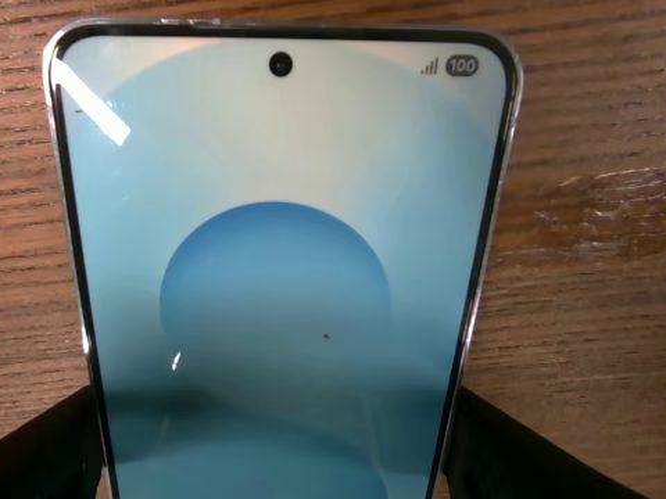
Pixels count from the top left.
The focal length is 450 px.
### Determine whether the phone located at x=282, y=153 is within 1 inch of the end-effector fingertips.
No

